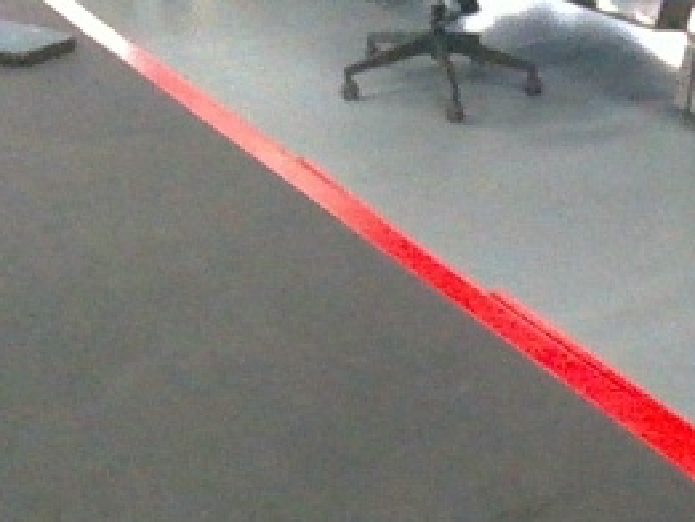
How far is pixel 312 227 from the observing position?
82.3 cm

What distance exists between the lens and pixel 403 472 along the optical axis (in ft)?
1.815

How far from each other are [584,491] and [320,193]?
0.407 metres

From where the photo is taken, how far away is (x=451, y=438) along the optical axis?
0.579m

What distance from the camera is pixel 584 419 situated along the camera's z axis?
59.1 centimetres

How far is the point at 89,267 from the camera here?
0.767 m

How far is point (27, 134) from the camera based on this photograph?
3.232 feet

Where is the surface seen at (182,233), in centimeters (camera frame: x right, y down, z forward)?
(-11.6, -1.8, 81.4)

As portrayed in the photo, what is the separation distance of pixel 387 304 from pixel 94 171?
0.315 m

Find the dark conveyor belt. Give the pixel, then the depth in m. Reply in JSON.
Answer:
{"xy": [49, 414], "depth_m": 0.608}

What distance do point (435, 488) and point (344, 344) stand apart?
15.1 centimetres

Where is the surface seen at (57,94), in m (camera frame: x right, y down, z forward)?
(-0.261, -0.148, 1.073)

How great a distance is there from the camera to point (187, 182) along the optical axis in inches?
35.22

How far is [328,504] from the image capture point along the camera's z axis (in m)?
0.532
